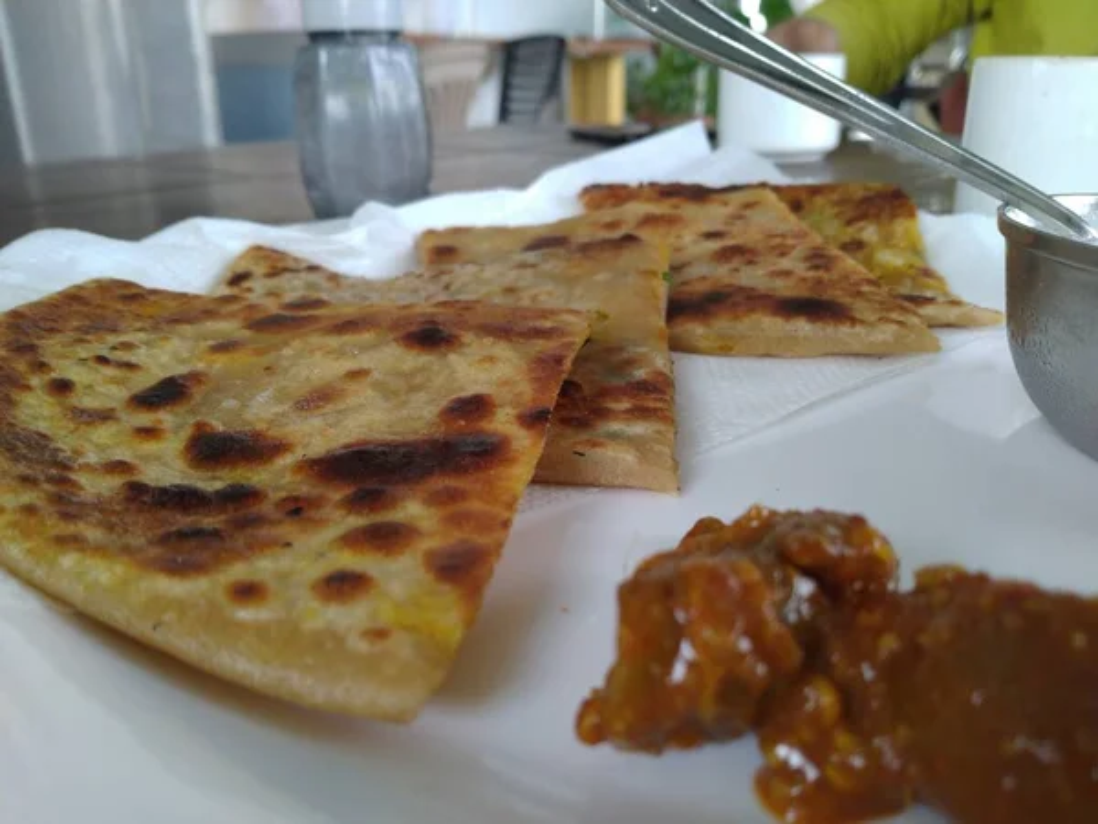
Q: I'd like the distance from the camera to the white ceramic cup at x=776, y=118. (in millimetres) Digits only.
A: 941
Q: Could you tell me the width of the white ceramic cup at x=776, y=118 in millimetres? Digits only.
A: 78
